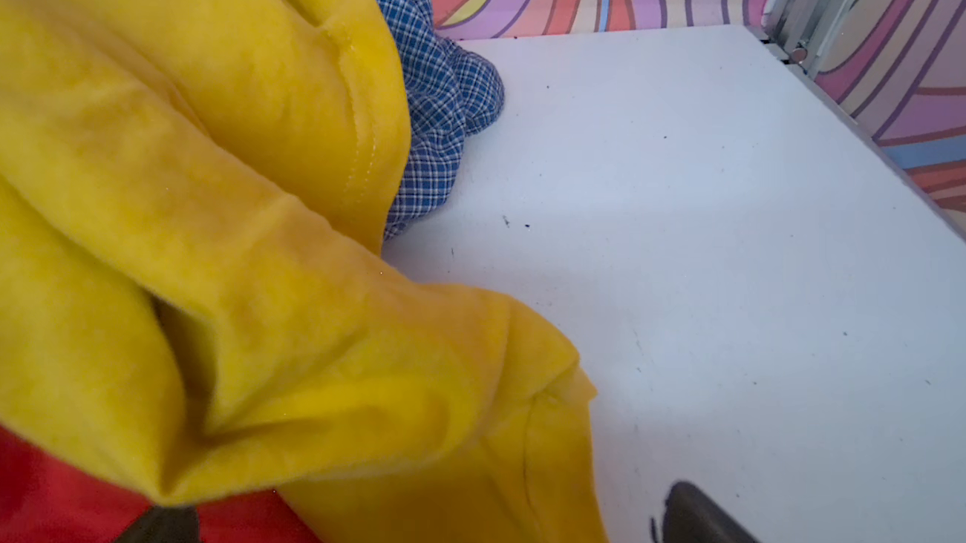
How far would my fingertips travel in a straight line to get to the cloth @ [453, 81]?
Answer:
19.7 centimetres
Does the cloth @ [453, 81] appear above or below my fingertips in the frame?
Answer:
above
